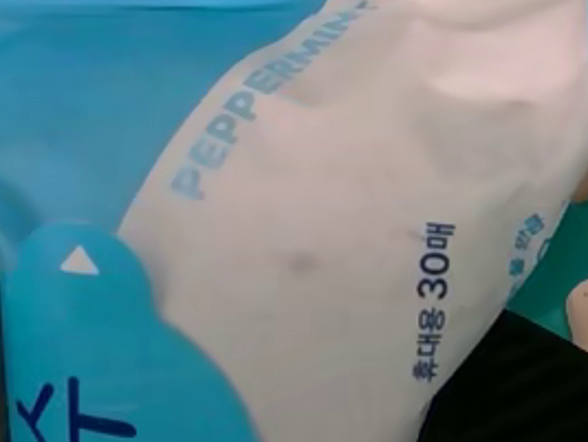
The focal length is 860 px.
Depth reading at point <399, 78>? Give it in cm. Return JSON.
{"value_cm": 8.5}
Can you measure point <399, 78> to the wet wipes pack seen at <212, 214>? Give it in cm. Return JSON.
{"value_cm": 2.3}
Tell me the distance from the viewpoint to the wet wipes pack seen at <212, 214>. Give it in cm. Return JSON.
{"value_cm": 8.2}
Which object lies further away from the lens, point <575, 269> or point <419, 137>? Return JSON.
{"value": "point <575, 269>"}
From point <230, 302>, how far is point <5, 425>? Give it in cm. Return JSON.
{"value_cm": 3.0}
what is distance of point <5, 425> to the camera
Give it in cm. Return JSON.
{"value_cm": 9.2}
